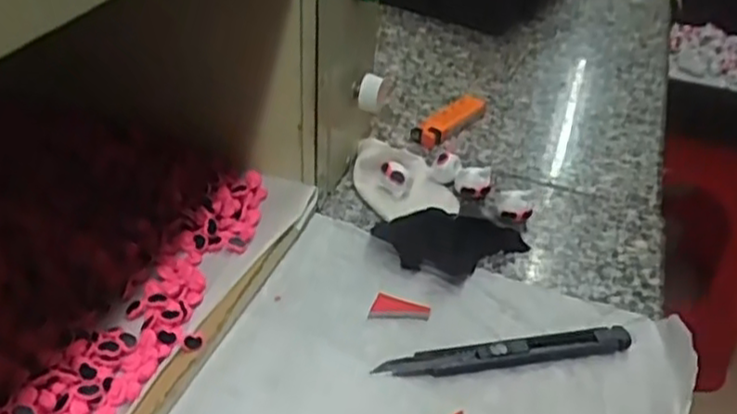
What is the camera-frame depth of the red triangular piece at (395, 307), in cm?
41.8
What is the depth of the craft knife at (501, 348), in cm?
39.9
